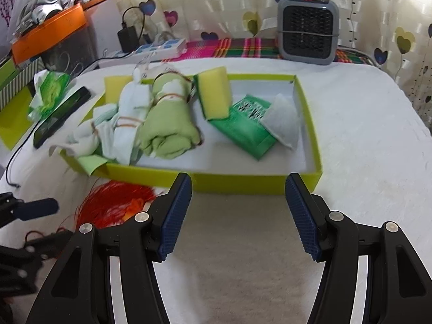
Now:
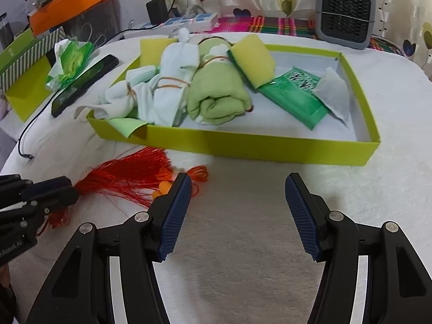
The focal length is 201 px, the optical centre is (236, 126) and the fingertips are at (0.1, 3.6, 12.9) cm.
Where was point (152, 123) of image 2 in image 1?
[114, 160]
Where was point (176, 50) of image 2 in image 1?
[131, 90]
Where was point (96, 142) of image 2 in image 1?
[71, 175]
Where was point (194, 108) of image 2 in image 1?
[146, 146]
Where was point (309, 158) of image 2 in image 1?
[256, 189]
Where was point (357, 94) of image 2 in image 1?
[307, 120]
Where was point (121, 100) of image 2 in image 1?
[87, 139]
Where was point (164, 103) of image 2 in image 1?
[121, 142]
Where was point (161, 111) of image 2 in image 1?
[119, 149]
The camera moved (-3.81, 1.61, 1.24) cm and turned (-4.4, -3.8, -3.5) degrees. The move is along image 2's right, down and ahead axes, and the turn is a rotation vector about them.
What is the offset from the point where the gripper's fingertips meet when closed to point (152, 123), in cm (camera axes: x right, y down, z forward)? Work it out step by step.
In image 1: (114, 160)
Lens distortion: too large to triangulate
Depth: about 18.5 cm
Right of the camera: about -8.2 cm
Down from the camera: about -0.3 cm
From the fingertips = (right, down, depth) - fingertips = (-8.2, -0.3, 18.5) - (0.1, 3.6, 12.9) = (-8.3, -3.9, 5.6) cm
If I closed now, would that point be between the fingertips? no
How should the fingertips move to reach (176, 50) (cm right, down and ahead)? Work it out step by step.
In image 1: (131, 90)
Lens distortion: too large to triangulate
Depth: about 18.8 cm
Right of the camera: about -6.1 cm
Down from the camera: about -7.7 cm
From the fingertips = (right, down, depth) - fingertips = (-6.1, -7.7, 18.8) - (0.1, 3.6, 12.9) = (-6.2, -11.3, 5.9) cm
If I closed now, would that point be between the fingertips? no
